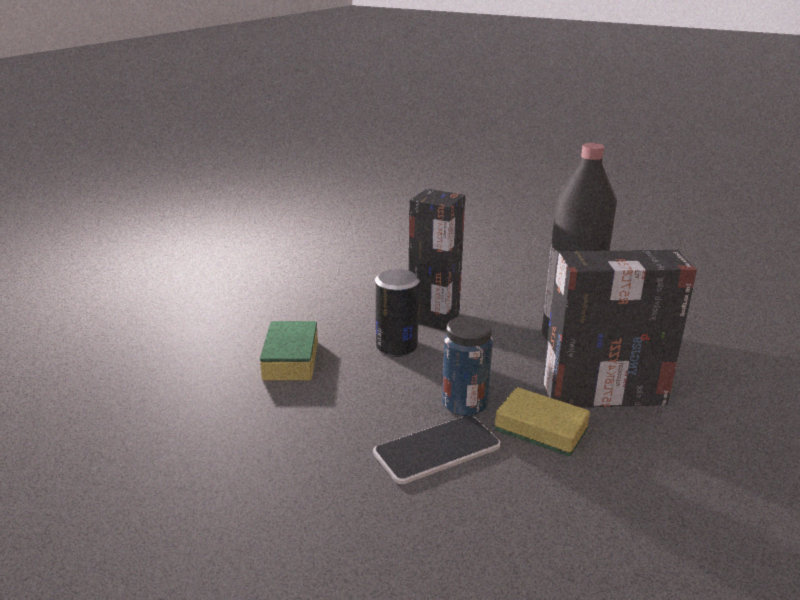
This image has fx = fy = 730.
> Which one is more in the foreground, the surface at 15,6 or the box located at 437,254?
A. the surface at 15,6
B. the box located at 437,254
B.
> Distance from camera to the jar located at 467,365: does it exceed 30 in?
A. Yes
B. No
A.
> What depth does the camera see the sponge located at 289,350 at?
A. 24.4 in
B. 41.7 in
B.
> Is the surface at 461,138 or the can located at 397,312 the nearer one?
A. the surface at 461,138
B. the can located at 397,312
B.
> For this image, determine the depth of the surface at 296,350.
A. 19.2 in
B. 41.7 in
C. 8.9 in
B.
